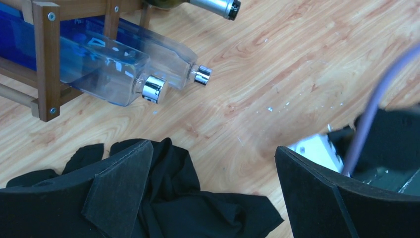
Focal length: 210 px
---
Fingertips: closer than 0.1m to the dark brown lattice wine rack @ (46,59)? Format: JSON {"answer": false}
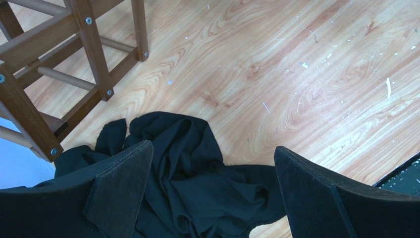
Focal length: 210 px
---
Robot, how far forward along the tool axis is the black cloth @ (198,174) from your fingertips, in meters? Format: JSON {"answer_m": 0.065}
